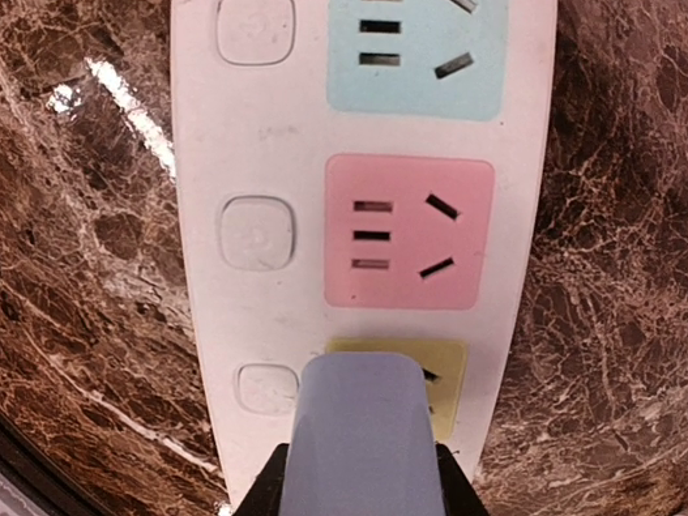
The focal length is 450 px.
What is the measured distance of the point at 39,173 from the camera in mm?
118

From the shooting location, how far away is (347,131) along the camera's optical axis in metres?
0.081

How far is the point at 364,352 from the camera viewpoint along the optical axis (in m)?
0.092

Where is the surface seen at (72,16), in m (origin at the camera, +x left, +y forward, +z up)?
(0.079, 0.100, 0.068)

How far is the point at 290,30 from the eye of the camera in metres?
0.073

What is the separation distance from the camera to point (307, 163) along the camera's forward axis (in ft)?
0.276

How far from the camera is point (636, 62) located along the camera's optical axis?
0.100 meters

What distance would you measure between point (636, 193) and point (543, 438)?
99 mm

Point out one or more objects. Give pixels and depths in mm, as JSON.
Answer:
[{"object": "yellow socket", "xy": [441, 372], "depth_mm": 103}, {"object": "light blue socket", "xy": [417, 32], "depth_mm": 72}, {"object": "pale blue plug", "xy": [364, 446], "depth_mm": 71}, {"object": "pink socket", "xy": [407, 230], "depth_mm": 88}]

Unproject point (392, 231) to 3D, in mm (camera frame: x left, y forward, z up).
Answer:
(-10, 88, 5)

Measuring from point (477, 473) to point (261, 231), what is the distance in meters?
0.137

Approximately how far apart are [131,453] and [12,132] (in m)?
0.134

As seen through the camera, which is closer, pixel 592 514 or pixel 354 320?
pixel 354 320

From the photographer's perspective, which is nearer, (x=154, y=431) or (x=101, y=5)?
(x=101, y=5)

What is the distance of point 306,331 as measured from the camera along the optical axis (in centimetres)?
10.0

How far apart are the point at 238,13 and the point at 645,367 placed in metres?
0.175

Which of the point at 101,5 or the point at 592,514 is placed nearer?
the point at 101,5

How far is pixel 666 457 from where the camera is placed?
0.164 meters
